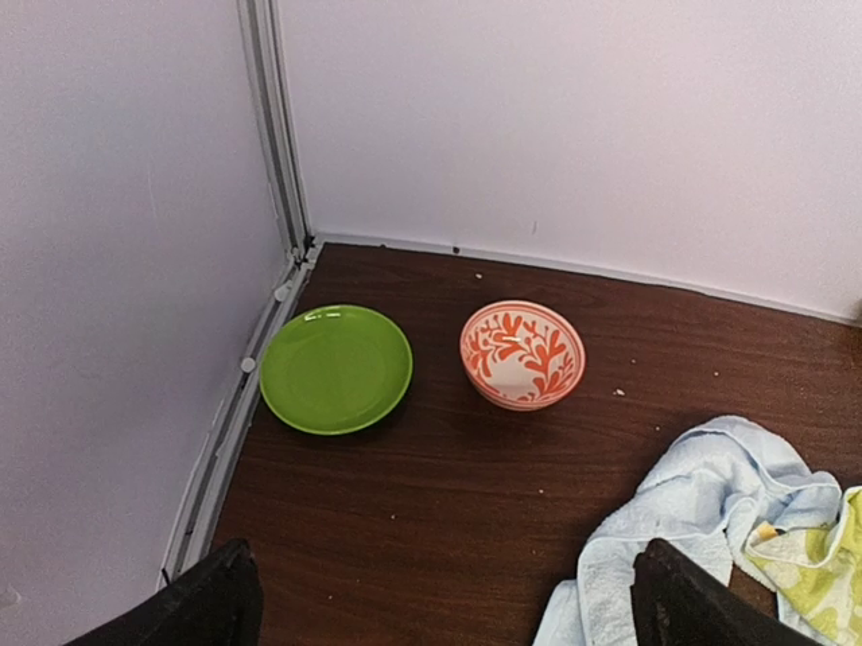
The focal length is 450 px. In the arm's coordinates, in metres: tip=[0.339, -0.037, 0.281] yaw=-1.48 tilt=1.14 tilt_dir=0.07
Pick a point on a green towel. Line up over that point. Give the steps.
Green towel: at (795, 561)
Going straight down, the gripper lands at: (426, 634)
Error right in the picture ≈ 0.324 m
Error up in the picture ≈ 0.017 m
Picture right, in the arm's axes = (cos(yaw), sin(yaw)) = (cos(-1.48), sin(-1.48)) = (0.091, -0.996)
Picture up, in the arm's axes = (-sin(yaw), cos(yaw)) = (0.996, 0.091)
Move = error right * picture right + error up * picture up = 0.324 * (0.091, -0.996) + 0.017 * (0.996, 0.091) = (0.046, -0.321) m
Goal = tip + move = (0.339, -0.037) + (0.046, -0.321) = (0.385, -0.358) m
Distance to move = sqrt(0.046^2 + (-0.321)^2) = 0.324 m
Already lined up (within 0.02 m)? 0.324 >= 0.02, so no
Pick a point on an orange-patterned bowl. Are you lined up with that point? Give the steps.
Orange-patterned bowl: at (521, 350)
Going straight down, the gripper lands at: (426, 634)
Error right in the picture ≈ 0.087 m
Error up in the picture ≈ 0.263 m
Picture right, in the arm's axes = (cos(yaw), sin(yaw)) = (cos(-1.48), sin(-1.48)) = (0.091, -0.996)
Picture up, in the arm's axes = (-sin(yaw), cos(yaw)) = (0.996, 0.091)
Move = error right * picture right + error up * picture up = 0.087 * (0.091, -0.996) + 0.263 * (0.996, 0.091) = (0.270, -0.063) m
Goal = tip + move = (0.339, -0.037) + (0.270, -0.063) = (0.609, -0.100) m
Distance to move = sqrt(0.270^2 + (-0.063)^2) = 0.277 m
Lined up (within 0.02 m)? 0.277 >= 0.02, so no
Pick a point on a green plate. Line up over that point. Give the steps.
Green plate: at (337, 369)
Going straight down, the gripper lands at: (426, 634)
Error right in the picture ≈ -0.095 m
Error up in the picture ≈ 0.241 m
Picture right, in the arm's axes = (cos(yaw), sin(yaw)) = (cos(-1.48), sin(-1.48)) = (0.091, -0.996)
Picture up, in the arm's axes = (-sin(yaw), cos(yaw)) = (0.996, 0.091)
Move = error right * picture right + error up * picture up = -0.095 * (0.091, -0.996) + 0.241 * (0.996, 0.091) = (0.231, 0.117) m
Goal = tip + move = (0.339, -0.037) + (0.231, 0.117) = (0.570, 0.080) m
Distance to move = sqrt(0.231^2 + 0.117^2) = 0.259 m
Already lined up (within 0.02 m)? 0.259 >= 0.02, so no
